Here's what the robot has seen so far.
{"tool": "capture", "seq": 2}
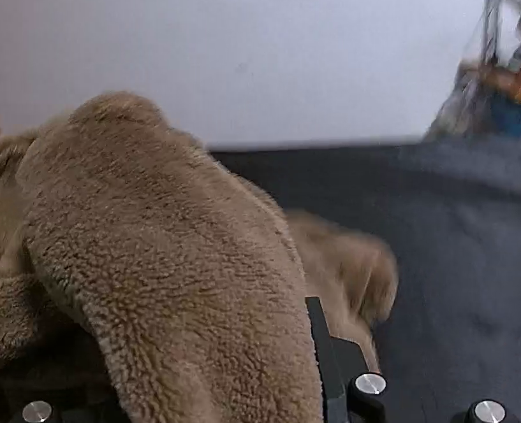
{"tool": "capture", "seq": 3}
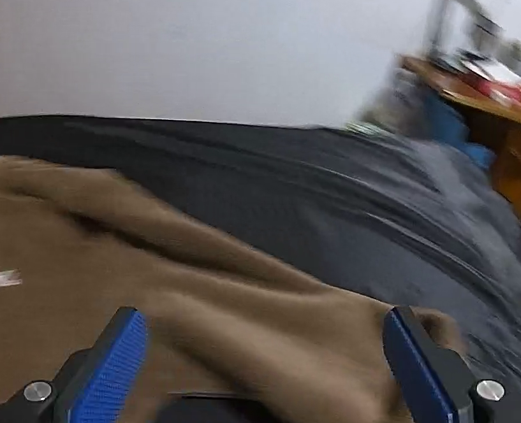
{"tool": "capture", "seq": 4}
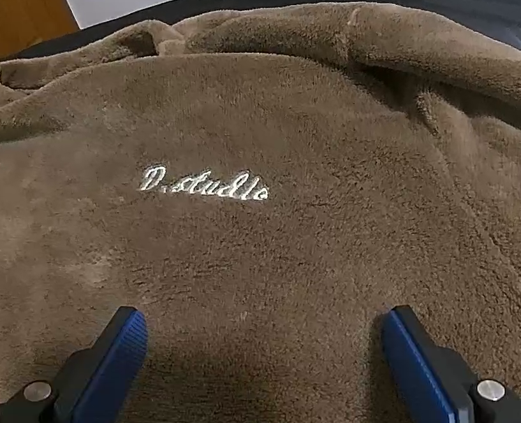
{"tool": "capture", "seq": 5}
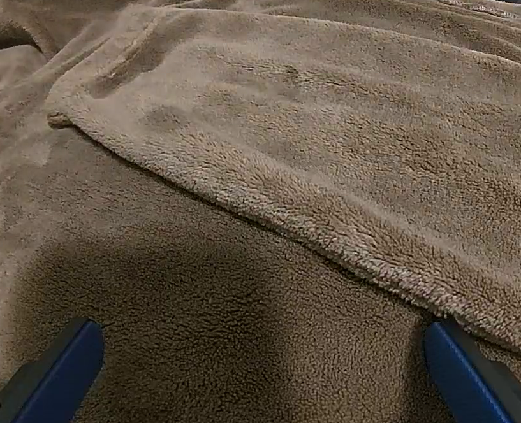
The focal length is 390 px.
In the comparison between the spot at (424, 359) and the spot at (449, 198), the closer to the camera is the spot at (424, 359).
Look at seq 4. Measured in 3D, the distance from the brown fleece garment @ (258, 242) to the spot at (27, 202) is 0.138m.
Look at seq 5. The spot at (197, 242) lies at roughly 0.132m from the camera.
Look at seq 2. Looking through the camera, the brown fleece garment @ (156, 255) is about 0.074m away.
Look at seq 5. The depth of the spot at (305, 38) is 0.193m.
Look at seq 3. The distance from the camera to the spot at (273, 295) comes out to 0.265m.
